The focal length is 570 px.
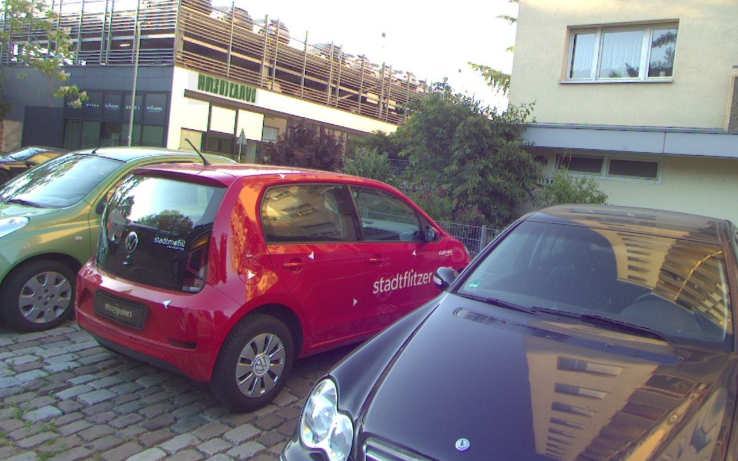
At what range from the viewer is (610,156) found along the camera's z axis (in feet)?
39.2

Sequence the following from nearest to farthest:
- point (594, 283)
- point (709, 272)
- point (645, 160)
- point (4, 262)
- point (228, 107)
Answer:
1. point (709, 272)
2. point (594, 283)
3. point (4, 262)
4. point (645, 160)
5. point (228, 107)

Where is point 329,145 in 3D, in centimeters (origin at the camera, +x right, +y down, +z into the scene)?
(-93, -200, 1397)

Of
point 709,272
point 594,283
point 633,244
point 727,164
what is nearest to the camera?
point 633,244

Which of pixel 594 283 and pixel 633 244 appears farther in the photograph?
pixel 594 283

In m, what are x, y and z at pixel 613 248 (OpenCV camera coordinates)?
(1.34, 0.09, 2.99)

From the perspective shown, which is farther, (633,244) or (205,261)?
(205,261)

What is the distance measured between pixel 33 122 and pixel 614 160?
1379 inches

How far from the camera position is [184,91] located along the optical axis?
2897cm

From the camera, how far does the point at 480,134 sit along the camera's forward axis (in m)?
12.1

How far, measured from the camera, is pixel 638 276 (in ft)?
14.1

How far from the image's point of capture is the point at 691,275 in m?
3.30

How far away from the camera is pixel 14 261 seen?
4.80m

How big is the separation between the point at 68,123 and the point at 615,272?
3979 cm

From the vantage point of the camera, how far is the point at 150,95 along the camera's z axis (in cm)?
2953

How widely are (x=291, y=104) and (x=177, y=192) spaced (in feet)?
103

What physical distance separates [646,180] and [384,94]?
30505mm

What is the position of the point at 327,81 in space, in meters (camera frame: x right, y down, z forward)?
(-2.55, -9.24, 36.80)

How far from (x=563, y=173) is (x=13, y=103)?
119 feet

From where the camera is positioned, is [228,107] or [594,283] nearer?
[594,283]

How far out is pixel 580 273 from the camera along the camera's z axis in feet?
12.7

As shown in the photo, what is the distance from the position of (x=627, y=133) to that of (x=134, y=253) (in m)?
10.0

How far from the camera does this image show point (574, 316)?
3.85 meters
